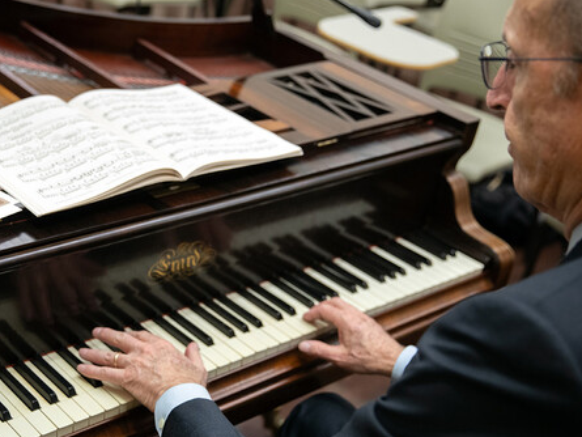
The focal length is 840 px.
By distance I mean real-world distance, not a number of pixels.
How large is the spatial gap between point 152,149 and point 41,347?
502mm

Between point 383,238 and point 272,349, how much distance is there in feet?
2.14

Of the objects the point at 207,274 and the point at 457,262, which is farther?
the point at 457,262

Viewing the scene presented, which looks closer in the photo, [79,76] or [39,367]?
[39,367]

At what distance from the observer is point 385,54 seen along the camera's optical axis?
4.52m

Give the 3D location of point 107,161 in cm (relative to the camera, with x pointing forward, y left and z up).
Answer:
(181, 40, 12)

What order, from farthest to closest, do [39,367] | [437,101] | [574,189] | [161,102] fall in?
[437,101]
[161,102]
[39,367]
[574,189]

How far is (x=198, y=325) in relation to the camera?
6.58 feet

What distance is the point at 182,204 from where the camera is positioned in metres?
1.88

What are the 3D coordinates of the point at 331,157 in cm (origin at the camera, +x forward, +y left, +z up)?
(224, -11, 16)

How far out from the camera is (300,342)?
6.77ft

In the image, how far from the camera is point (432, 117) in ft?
8.44

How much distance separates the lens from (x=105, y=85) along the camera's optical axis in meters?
2.36

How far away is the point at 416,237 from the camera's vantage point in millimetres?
2591

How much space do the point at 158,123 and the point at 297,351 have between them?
0.66 metres

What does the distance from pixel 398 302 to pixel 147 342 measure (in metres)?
0.80

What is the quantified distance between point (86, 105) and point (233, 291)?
60cm

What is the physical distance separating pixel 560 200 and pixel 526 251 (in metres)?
2.89

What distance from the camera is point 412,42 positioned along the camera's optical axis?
4.72m

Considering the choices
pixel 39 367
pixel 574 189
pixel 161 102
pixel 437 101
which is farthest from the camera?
pixel 437 101

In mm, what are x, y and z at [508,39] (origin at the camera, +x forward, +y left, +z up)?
(1339, -343, 283)

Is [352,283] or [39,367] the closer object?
[39,367]

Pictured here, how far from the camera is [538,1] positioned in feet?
4.11
